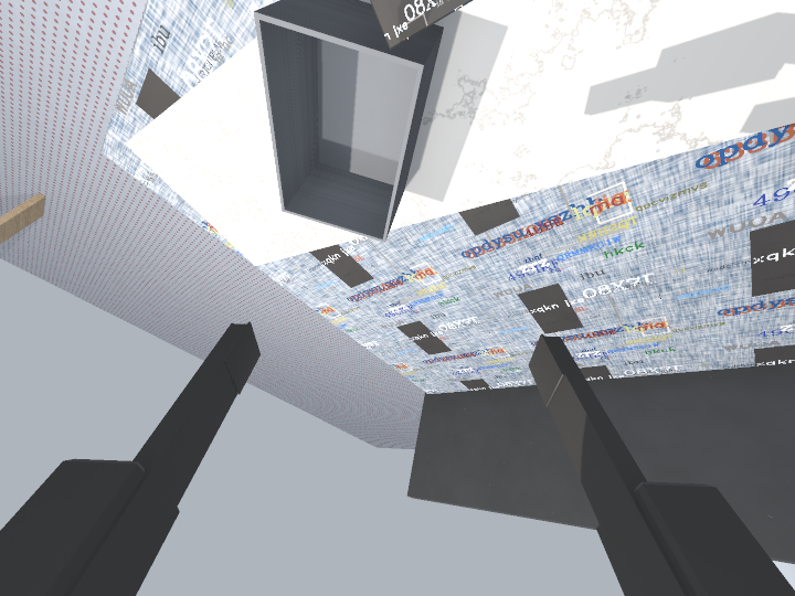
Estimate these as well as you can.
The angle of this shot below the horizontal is 37 deg.
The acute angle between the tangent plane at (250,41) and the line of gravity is 86 deg.
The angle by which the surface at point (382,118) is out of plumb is 90 deg.
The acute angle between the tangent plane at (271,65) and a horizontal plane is 89 deg.
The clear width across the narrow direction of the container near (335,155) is 3.9 in.
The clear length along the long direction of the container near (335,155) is 5.6 in.
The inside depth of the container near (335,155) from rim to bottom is 3.6 in.
